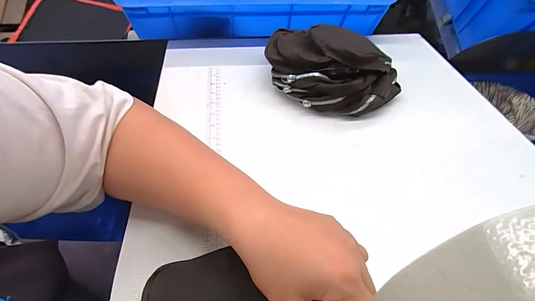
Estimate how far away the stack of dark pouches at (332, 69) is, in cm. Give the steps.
Edges: (264, 56), (397, 73)
Actual span ≈ 21.0 cm
Span in pixels = √((397 − 264)² + (73 − 56)²) = 134 px
Focal length ≈ 280 px
Distance from the camera = focal length × actual span / span in pixels = 280 × 21.0 / 134 = 43.9 cm
